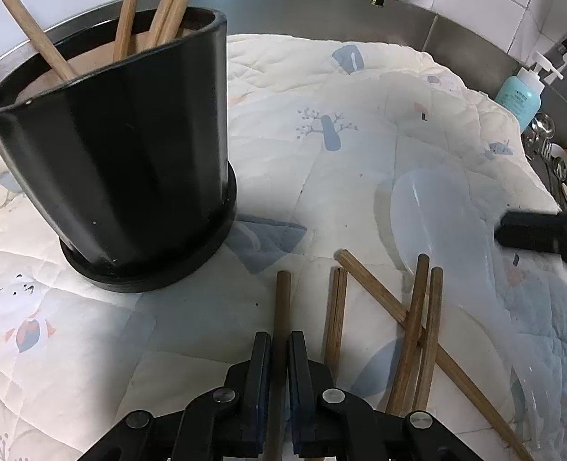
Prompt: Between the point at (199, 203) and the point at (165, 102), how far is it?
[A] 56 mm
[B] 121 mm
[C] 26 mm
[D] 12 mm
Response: A

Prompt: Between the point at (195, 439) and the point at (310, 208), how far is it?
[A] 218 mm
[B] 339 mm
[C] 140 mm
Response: C

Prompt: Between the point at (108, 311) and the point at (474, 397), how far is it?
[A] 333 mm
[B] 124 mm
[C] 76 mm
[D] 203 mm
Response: D

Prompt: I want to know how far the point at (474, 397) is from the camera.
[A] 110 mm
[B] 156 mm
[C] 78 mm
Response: A

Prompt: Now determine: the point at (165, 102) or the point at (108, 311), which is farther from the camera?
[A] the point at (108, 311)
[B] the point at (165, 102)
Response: A

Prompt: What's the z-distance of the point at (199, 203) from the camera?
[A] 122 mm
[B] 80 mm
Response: A

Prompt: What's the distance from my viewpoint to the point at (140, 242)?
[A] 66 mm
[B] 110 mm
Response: B

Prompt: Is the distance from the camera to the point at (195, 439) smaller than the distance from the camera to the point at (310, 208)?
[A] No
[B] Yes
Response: B

